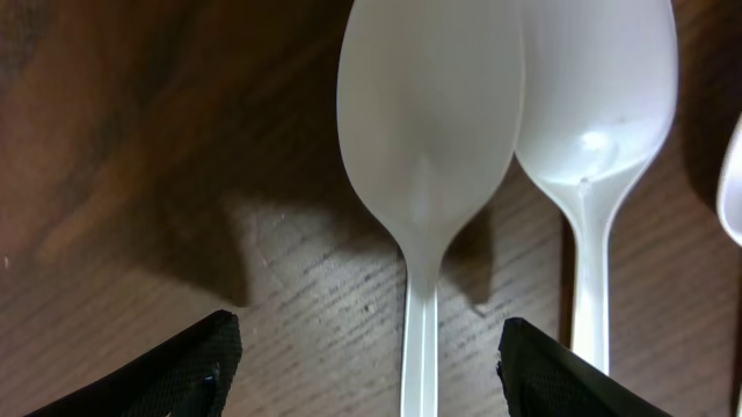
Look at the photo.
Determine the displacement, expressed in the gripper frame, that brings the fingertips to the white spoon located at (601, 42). right: 50 mm, up: 70 mm, forward: 16 mm
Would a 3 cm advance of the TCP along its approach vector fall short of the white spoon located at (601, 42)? no
